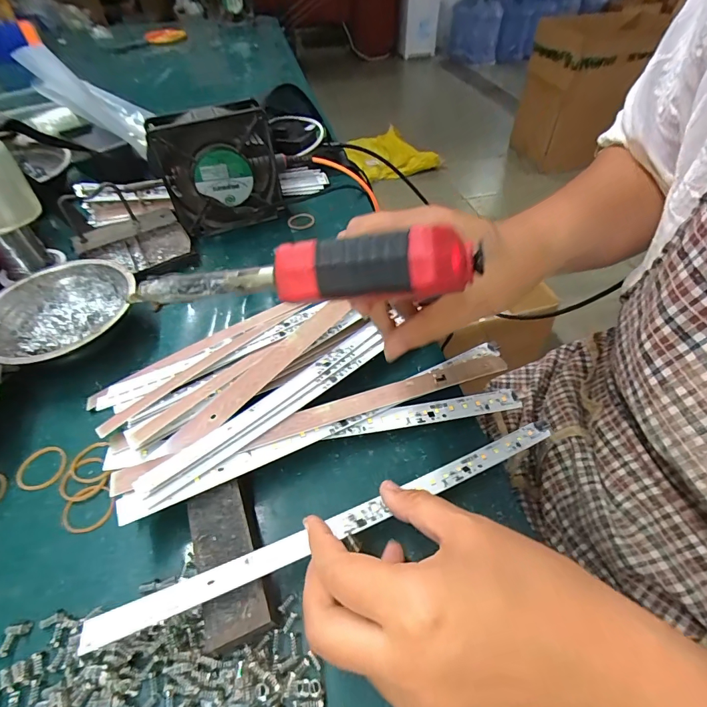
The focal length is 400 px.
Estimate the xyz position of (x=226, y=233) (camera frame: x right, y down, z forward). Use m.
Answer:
(-0.153, -0.144, 0.481)

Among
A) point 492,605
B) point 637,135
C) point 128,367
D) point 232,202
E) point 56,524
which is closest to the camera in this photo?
point 492,605

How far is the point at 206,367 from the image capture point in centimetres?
30.7

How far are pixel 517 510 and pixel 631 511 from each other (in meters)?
0.075

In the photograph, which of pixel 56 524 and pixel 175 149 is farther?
pixel 175 149

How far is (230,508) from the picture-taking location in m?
0.240

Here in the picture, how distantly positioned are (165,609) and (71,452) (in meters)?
0.161

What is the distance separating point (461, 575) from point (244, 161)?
17.29 inches

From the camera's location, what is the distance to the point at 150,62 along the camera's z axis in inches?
46.84

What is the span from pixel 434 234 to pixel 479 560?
0.139 meters

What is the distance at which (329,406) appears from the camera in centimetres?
28.3

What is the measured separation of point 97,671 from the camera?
20.1cm

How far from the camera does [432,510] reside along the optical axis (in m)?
0.204

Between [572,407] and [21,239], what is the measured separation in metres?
0.550

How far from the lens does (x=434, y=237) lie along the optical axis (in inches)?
6.59

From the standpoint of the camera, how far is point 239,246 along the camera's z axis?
1.514 feet

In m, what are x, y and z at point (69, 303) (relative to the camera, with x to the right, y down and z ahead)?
(-0.282, -0.050, 0.398)

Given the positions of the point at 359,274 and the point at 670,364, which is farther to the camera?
the point at 670,364

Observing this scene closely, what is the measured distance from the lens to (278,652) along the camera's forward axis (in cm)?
20.6

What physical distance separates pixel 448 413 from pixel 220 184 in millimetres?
348

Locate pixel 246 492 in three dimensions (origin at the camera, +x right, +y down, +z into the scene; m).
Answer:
(-0.070, 0.091, 0.262)

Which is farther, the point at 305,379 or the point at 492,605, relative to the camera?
the point at 305,379

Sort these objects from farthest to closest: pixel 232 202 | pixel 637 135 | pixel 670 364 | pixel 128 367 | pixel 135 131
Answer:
1. pixel 135 131
2. pixel 232 202
3. pixel 128 367
4. pixel 637 135
5. pixel 670 364
